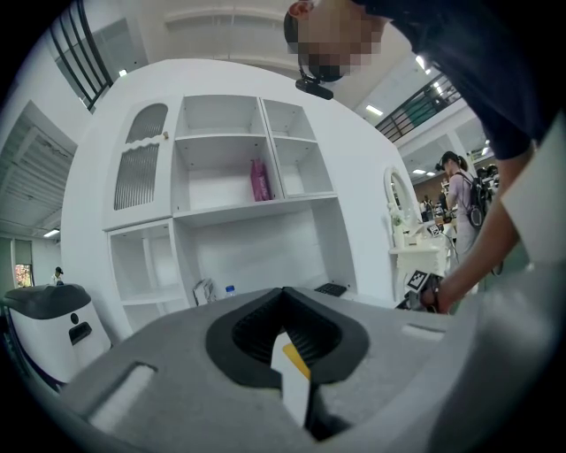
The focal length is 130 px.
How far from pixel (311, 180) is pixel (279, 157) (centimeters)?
about 23.0 cm
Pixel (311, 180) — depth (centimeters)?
about 76.7 cm
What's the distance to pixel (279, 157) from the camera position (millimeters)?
about 735 mm
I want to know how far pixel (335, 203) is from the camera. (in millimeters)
about 656 mm
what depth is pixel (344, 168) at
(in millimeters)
about 1005 mm
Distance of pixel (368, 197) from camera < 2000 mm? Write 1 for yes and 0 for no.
1
